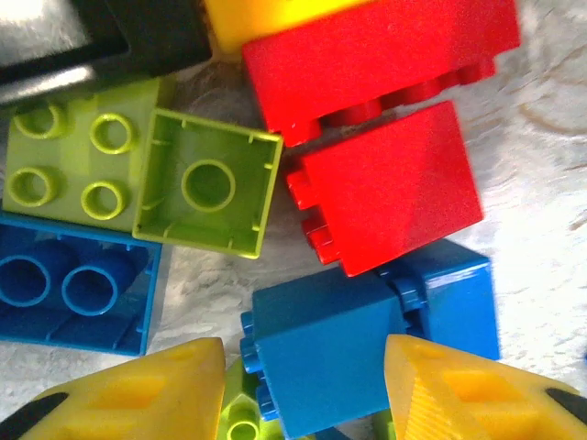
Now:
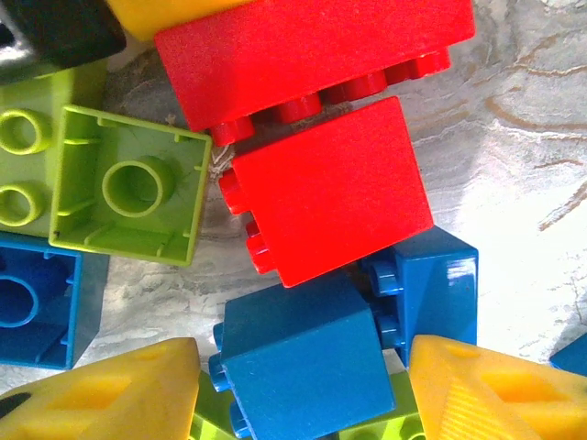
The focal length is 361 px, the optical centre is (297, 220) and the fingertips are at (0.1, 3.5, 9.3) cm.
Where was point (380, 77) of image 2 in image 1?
[433, 83]
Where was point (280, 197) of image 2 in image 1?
[346, 192]
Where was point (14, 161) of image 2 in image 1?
[104, 160]
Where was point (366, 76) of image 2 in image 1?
[423, 82]
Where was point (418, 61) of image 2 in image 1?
[469, 69]
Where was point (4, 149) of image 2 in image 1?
[97, 149]
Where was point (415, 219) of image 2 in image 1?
[467, 214]
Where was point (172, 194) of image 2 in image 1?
[241, 192]
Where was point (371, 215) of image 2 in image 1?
[428, 210]
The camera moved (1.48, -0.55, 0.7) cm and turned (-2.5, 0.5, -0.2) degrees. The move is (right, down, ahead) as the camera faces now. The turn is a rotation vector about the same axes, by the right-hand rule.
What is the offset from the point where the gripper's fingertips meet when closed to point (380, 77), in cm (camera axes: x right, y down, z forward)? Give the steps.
Match in image 1: (433, 83)
Lens distortion: small
With the camera's turn undone = (433, 83) rotated by (2.5, -0.5, 0.2) degrees = (432, 66)
Shift in x = 432 − 380 = 52 px
Pixels from centre = 432 − 297 = 135 px
Depth = (focal length × move right − pixels from centre × move ahead) ÷ shift = (361 × 1.48 − 135 × 0.7) ÷ 52 = (534.28 − 94.5) ÷ 52 = 439.78 ÷ 52 = 8.5 cm
Right of the camera = (x − centre x) × depth ÷ focal length = (380 − 297) × 8.5 ÷ 361 = 2.0 cm
Down from the camera = (y − centre y) × depth ÷ focal length = (77 − 220) × 8.5 ÷ 361 = -3.4 cm
Offset = (right, down, depth) − fingertips = (2.0, -3.4, 8.5) − (0.1, 3.5, 9.3) = (1.9, -6.9, -0.8) cm
If I closed now, would that point be between the fingertips? no
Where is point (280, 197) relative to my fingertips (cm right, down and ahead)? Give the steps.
Match in image 1: (346, 192)
Lens distortion: small
With the camera's turn undone = (346, 192) rotated by (2.5, -0.5, 0.2) degrees = (343, 176)
Shift in x = 343 − 280 = 63 px
Pixels from centre = 343 − 297 = 46 px
Depth = (focal length × move right − pixels from centre × move ahead) ÷ shift = (361 × 1.48 − 46 × 0.7) ÷ 63 = (534.28 − 32.2) ÷ 63 = 502.08 ÷ 63 = 8.0 cm
Right of the camera = (x − centre x) × depth ÷ focal length = (280 − 297) × 8.0 ÷ 361 = -0.4 cm
Down from the camera = (y − centre y) × depth ÷ focal length = (197 − 220) × 8.0 ÷ 361 = -0.5 cm
Offset = (right, down, depth) − fingertips = (-0.4, -0.5, 8.0) − (0.1, 3.5, 9.3) = (-0.5, -4.0, -1.3) cm
If I closed now, would that point be between the fingertips? no
